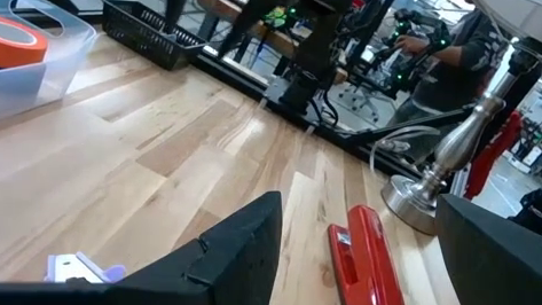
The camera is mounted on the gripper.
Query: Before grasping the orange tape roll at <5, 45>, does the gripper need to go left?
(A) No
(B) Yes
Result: (B) Yes
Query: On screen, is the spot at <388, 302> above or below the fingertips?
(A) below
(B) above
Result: (A) below
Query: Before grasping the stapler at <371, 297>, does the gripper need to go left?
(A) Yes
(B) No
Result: (B) No
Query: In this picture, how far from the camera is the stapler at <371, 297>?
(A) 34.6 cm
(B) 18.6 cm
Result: (A) 34.6 cm
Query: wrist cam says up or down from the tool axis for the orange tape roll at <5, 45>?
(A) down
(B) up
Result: (B) up
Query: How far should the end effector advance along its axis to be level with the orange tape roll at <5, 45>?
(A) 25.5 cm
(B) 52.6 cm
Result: (A) 25.5 cm
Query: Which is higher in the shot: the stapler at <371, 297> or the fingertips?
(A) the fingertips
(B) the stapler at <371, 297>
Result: (A) the fingertips
